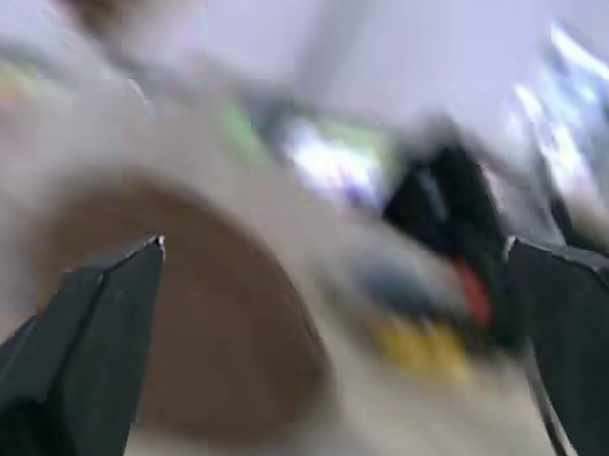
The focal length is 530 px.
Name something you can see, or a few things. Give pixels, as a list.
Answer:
- cap (201, 298)

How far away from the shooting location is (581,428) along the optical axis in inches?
3.17

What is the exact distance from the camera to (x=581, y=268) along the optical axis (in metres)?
0.083

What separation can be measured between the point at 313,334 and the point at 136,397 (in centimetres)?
36.2

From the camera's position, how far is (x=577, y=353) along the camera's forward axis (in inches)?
3.26

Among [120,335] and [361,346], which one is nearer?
[120,335]

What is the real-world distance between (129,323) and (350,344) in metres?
0.409

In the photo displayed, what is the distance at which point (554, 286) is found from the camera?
9.1 cm

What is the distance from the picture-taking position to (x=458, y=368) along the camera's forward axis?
50.4 cm

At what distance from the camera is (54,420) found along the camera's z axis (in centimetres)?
6.0

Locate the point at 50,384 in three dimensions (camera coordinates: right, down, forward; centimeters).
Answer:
(-3.0, 1.8, 6.0)

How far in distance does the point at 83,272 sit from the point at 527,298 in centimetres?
8.0

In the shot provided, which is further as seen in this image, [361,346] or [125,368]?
[361,346]

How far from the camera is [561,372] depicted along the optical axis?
8.8 cm

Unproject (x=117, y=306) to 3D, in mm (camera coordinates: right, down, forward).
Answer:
(-28, 12, 78)

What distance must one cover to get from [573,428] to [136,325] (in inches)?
2.87

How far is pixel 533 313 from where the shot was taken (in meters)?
0.100
